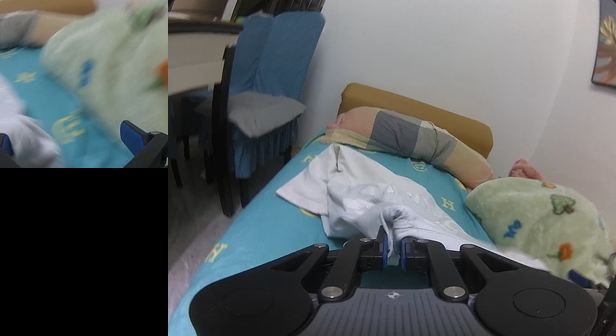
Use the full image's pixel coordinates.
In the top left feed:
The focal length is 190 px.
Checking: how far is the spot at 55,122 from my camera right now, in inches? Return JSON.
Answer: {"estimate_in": 12.5}
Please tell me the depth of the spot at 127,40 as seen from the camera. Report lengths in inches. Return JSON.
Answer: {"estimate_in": 11.7}
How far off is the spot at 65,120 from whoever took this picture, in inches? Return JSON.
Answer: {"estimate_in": 12.8}
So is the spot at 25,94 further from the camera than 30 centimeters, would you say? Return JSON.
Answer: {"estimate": true}
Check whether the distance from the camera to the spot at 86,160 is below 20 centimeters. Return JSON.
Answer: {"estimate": false}
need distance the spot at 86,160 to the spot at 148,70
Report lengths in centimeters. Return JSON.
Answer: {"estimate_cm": 15.5}
